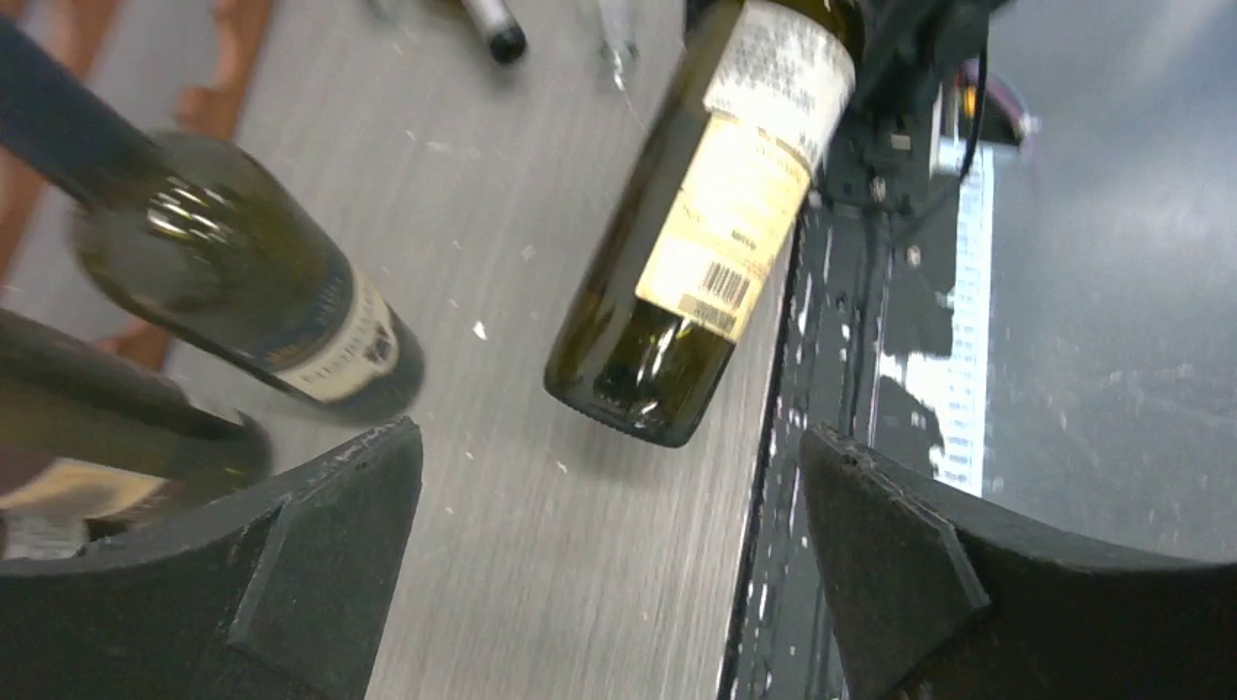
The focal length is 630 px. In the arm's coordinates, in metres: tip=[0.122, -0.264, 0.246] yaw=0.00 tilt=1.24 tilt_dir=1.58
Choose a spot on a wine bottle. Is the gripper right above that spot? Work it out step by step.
Wine bottle: at (121, 452)
Going straight down, the gripper lands at: (626, 530)
Gap right in the image ~ -0.219 m
Gap up in the image ~ 0.020 m
Image right, in the arm's axes = (cos(yaw), sin(yaw)) = (cos(0.00), sin(0.00)) = (1.000, 0.000)
Image up, in the arm's axes = (-sin(yaw), cos(yaw)) = (0.000, 1.000)
Move = gap right * image right + gap up * image up = -0.219 * (1.000, 0.000) + 0.020 * (0.000, 1.000) = (-0.219, 0.020) m
Target = tip + move = (0.122, -0.264) + (-0.219, 0.020) = (-0.097, -0.244) m
Distance to move = sqrt((-0.219)**2 + 0.020**2) = 0.220 m
Lined up (within 0.02 m)? 0.220 >= 0.02, so no
